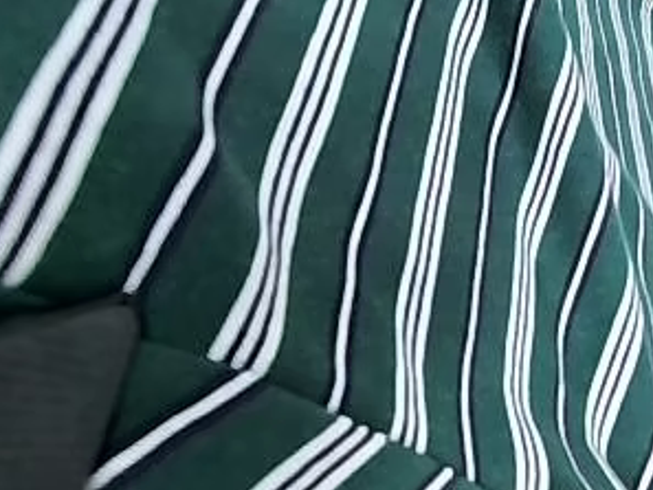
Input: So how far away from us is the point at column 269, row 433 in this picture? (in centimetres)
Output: 11.3 centimeters.
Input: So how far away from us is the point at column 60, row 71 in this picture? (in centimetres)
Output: 11.4 centimeters.
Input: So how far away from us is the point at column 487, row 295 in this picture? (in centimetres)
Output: 17.9 centimeters.
